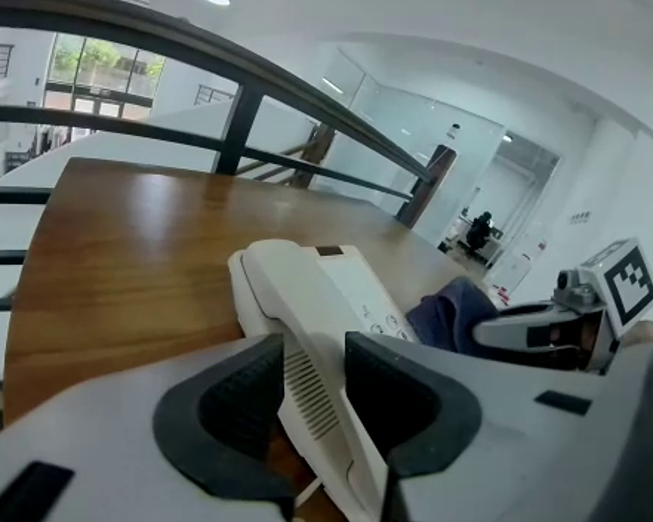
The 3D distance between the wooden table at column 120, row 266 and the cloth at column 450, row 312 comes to 33.9 centimetres.
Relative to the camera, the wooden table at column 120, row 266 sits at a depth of 17.6 centimetres.
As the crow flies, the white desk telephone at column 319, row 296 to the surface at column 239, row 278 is 6.5 centimetres.
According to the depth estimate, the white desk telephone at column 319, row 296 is 14.7 centimetres from the camera.
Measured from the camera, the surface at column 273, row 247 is 16.2 centimetres away.
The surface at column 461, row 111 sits 349.1 centimetres from the camera.
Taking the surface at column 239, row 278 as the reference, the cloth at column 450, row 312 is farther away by 5.1 centimetres.
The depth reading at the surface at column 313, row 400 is 13.1 centimetres.
